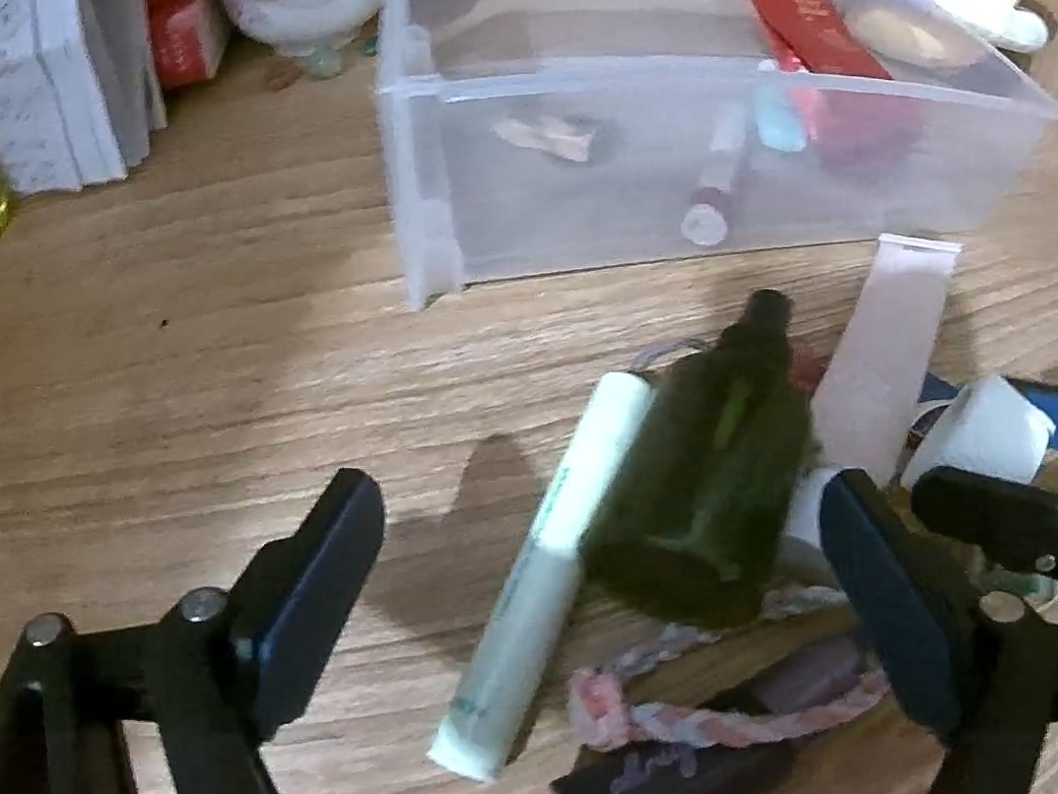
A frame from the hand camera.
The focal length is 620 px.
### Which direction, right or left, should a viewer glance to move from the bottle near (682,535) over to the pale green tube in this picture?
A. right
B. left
B

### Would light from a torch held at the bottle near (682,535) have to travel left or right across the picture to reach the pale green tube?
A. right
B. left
B

